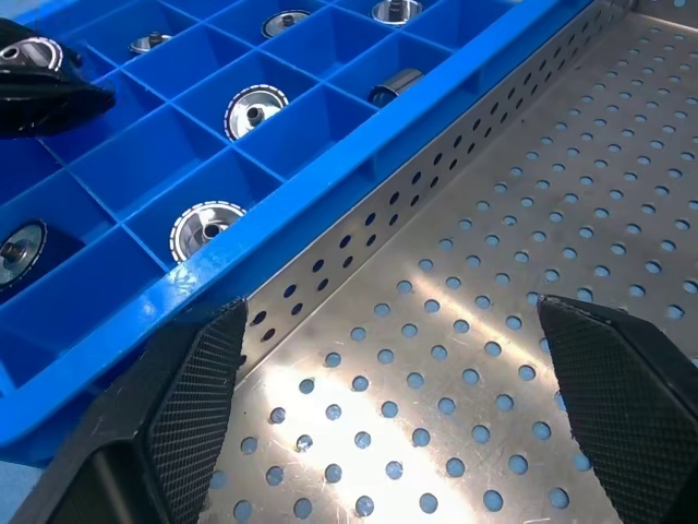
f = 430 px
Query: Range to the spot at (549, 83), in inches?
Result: 11
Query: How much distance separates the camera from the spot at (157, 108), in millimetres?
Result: 219
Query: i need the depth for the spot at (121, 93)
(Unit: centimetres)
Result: 25
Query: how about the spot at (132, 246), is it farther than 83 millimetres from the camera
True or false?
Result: True.
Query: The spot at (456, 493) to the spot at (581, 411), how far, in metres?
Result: 0.09
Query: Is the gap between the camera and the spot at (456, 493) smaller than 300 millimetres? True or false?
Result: True.
